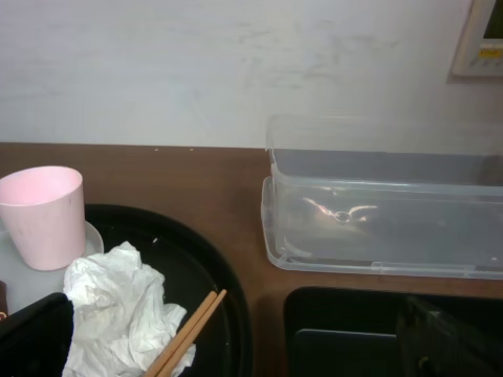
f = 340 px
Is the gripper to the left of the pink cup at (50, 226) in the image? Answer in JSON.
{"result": false}

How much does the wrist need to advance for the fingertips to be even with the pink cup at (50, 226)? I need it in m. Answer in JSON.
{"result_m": 0.186}

